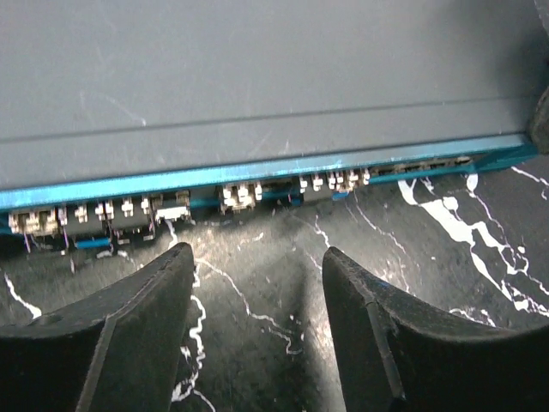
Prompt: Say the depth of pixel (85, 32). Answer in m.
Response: roughly 0.125 meters

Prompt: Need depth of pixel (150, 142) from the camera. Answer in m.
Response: roughly 0.119 meters

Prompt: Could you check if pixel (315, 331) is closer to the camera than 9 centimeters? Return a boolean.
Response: false

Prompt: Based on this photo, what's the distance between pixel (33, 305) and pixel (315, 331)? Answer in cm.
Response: roughly 11.3 centimeters

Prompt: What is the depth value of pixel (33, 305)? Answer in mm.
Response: roughly 138 millimeters

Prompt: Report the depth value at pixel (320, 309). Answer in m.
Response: roughly 0.162 meters

